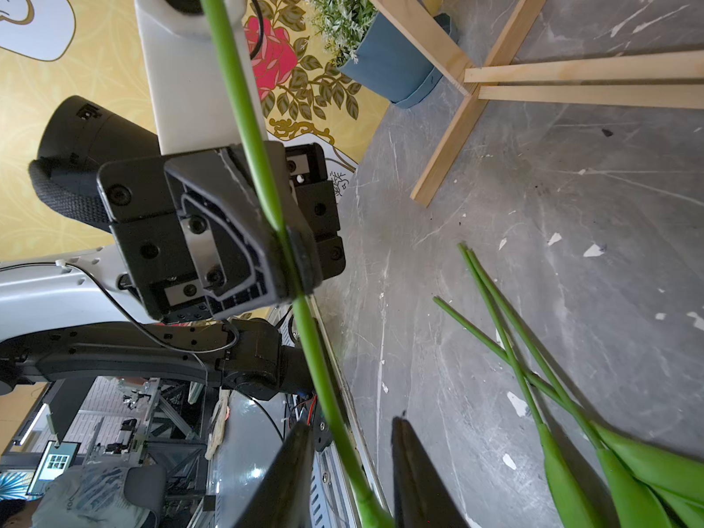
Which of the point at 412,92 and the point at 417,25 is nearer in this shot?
the point at 417,25

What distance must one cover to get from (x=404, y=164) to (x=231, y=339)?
1.109 feet

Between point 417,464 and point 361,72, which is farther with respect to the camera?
point 361,72

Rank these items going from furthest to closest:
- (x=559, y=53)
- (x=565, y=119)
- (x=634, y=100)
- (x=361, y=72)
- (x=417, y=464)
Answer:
(x=361, y=72)
(x=559, y=53)
(x=565, y=119)
(x=634, y=100)
(x=417, y=464)

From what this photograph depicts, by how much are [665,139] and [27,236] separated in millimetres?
862

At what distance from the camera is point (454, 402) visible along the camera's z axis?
26.9cm

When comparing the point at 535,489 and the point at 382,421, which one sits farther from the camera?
the point at 382,421

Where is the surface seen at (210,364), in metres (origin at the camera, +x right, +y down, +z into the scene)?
(-0.176, 0.116, 0.364)

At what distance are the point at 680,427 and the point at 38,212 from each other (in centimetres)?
82.7

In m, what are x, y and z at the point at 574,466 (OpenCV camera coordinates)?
(0.141, 0.120, 0.191)

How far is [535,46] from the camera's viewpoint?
0.320 metres

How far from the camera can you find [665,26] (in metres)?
0.227

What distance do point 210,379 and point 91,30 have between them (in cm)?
50.6

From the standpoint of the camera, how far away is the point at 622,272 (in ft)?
0.663

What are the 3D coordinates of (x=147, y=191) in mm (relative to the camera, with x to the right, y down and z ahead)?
(-88, -29, 125)

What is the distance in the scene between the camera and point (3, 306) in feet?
0.833

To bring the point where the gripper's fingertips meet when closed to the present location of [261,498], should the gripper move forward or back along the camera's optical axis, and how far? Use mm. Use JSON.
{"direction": "back", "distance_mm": 28}

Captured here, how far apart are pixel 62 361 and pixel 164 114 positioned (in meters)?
0.359

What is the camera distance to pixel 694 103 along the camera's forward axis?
0.650ft

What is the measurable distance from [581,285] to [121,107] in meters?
0.658

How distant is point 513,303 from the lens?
25.4 centimetres

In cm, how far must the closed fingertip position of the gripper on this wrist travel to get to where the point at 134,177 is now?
12.6

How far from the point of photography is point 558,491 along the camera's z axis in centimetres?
18.3

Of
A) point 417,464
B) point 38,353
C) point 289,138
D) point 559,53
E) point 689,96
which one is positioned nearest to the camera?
point 417,464

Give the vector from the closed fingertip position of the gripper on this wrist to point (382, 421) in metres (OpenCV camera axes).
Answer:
(0.035, 0.112, 0.235)

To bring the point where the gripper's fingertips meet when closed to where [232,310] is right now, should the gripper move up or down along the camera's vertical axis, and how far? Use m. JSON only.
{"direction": "up", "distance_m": 0.034}

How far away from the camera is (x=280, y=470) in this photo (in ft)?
0.244
